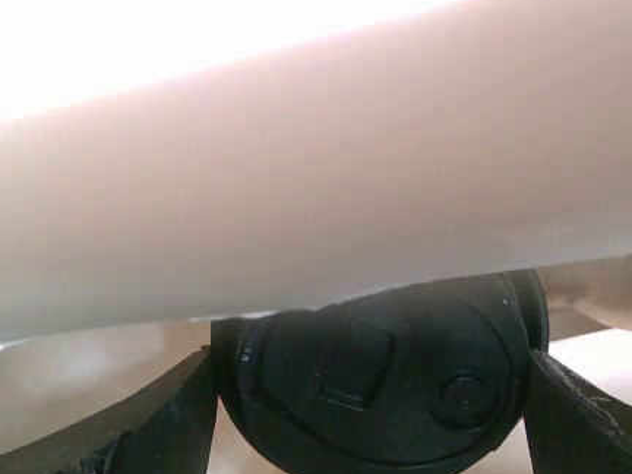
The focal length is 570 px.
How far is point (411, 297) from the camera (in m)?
0.139
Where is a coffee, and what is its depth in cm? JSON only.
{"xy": [376, 419], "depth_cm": 14.8}
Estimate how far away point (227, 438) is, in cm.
32.4
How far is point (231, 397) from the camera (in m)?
0.144
